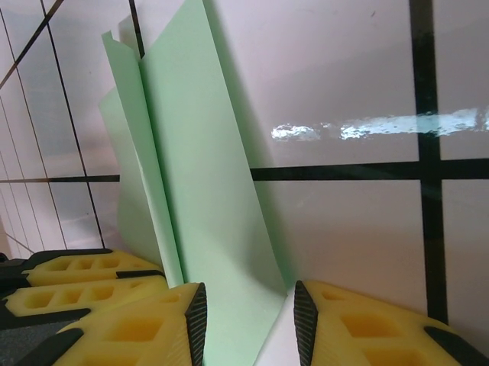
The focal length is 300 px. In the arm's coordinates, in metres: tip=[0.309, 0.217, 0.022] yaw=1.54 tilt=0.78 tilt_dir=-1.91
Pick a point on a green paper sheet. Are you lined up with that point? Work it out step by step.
Green paper sheet: pixel (221, 235)
Going straight down, the gripper lands at: (274, 282)
Offset right in the image ≈ -0.024 m
Offset up in the image ≈ 0.010 m
Image right, in the arm's axes = (cos(yaw), sin(yaw)) = (cos(1.54), sin(1.54)) = (0.031, 1.000)
Image up, in the arm's axes = (-sin(yaw), cos(yaw)) = (-1.000, 0.031)
Move = offset right * image right + offset up * image up = -0.024 * (0.031, 1.000) + 0.010 * (-1.000, 0.031) = (-0.011, -0.024) m
New position = tip + move = (0.309, 0.217) + (-0.011, -0.024) = (0.298, 0.193) m
Length of the move = sqrt((-0.011)^2 + (-0.024)^2) = 0.026 m
Lined up (within 0.02 m)? 0.026 >= 0.02, so no
